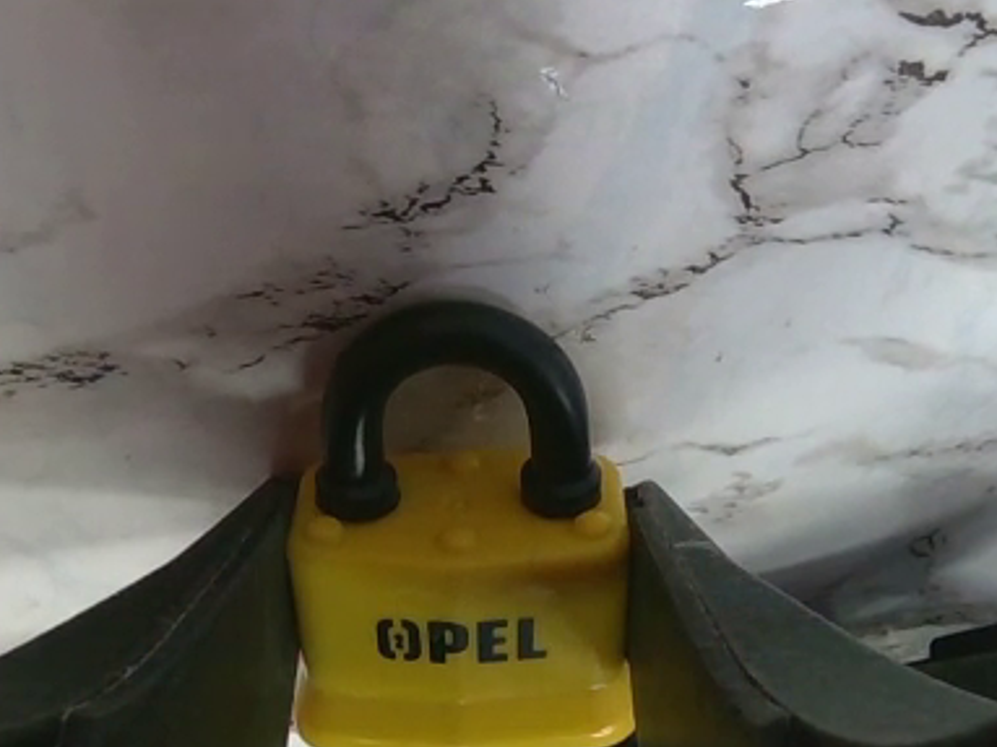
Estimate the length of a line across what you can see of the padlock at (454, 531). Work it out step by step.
Real span ~ 4.2 cm
Edge pixels: (289, 536), (625, 527)
Span in pixels = sqrt((625 - 289)**2 + (536 - 527)**2) = 336 px
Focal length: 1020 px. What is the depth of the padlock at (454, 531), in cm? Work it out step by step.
Distance = focal length * real span / span in pixels = 1020 * 4.2 / 336 = 12.8 cm
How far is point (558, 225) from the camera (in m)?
0.12
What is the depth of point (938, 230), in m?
0.13
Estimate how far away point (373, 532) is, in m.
0.13
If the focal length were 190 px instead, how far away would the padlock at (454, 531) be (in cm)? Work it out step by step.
Distance = focal length * real span / span in pixels = 190 * 4.2 / 336 = 2.4 cm
